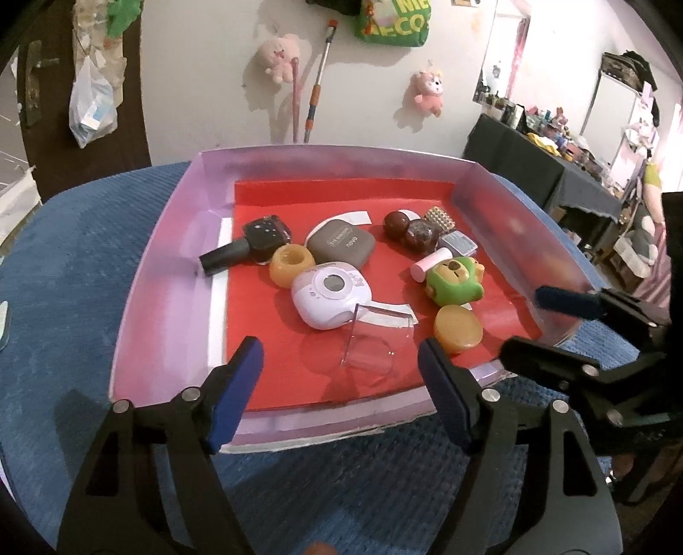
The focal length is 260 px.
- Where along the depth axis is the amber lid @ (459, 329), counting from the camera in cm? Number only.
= 16.8
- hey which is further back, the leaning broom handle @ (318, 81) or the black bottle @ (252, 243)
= leaning broom handle
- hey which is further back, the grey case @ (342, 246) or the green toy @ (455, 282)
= grey case
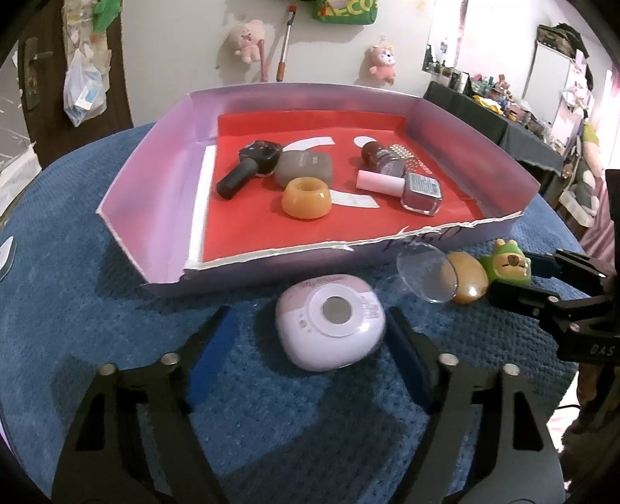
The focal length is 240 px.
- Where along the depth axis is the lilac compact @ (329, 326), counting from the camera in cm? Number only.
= 9.8
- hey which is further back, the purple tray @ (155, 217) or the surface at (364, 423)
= purple tray @ (155, 217)
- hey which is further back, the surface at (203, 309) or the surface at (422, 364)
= surface at (203, 309)
